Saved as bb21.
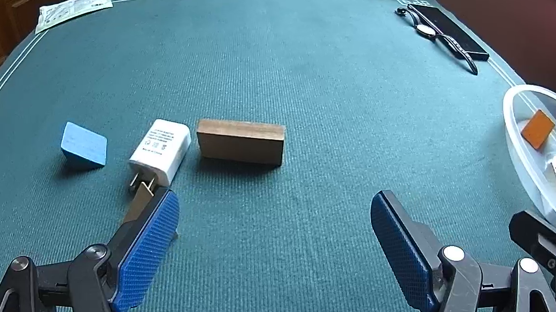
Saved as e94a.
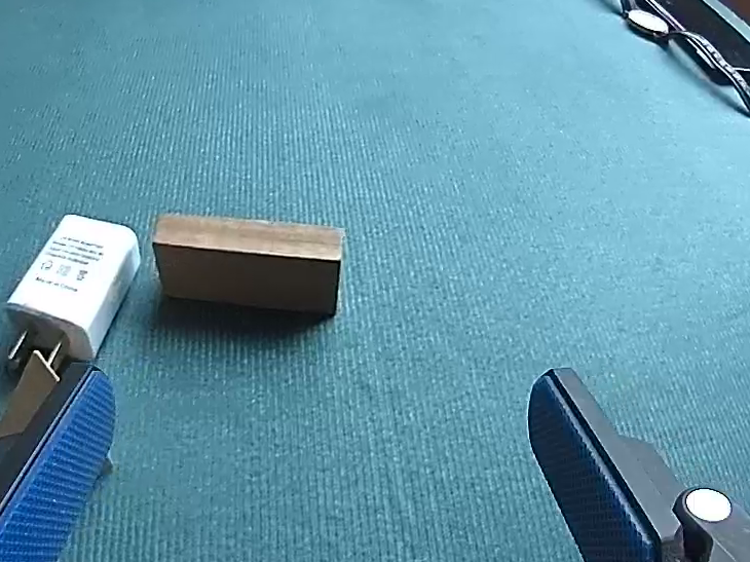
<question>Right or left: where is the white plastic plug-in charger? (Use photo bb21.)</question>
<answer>left</answer>
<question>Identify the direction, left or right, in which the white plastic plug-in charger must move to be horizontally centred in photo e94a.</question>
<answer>right</answer>
